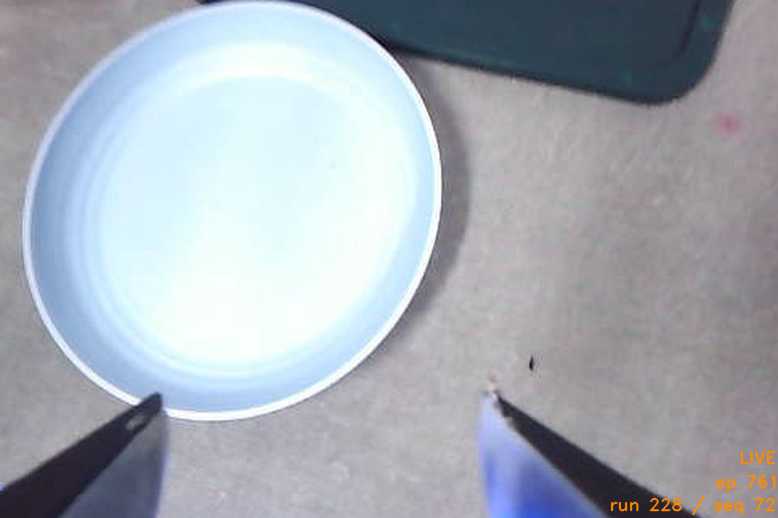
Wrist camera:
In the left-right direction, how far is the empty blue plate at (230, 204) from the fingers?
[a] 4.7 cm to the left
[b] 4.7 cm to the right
[a] 4.7 cm to the left
